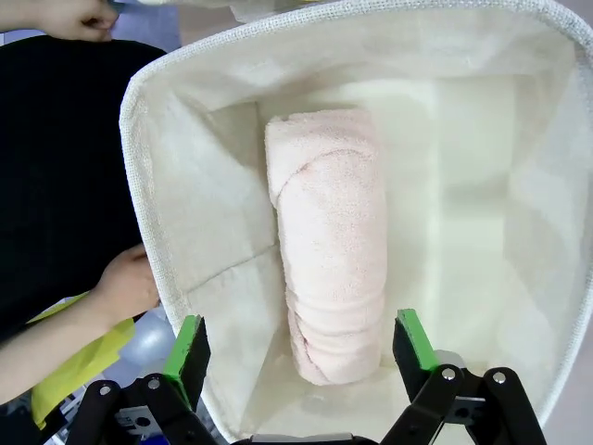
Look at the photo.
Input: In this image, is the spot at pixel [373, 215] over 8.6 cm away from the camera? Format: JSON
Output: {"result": true}
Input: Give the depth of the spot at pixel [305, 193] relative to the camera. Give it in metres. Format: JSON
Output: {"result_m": 0.20}
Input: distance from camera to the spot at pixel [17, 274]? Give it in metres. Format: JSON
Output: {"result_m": 0.26}
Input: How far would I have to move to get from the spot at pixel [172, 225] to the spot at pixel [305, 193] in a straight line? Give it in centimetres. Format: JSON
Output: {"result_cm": 8}
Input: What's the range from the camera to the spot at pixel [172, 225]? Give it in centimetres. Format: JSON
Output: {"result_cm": 18}
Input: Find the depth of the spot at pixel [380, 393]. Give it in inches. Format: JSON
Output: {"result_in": 10}
